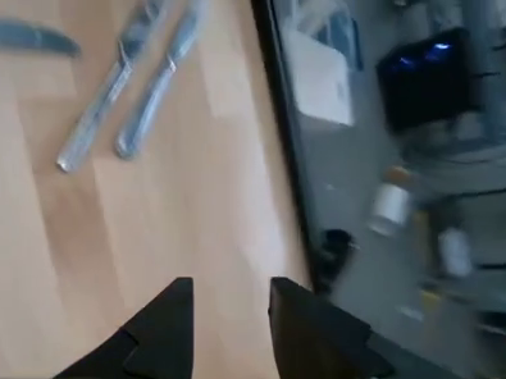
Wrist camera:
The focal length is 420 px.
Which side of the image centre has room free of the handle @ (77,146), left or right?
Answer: right
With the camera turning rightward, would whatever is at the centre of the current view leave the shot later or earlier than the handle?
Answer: later
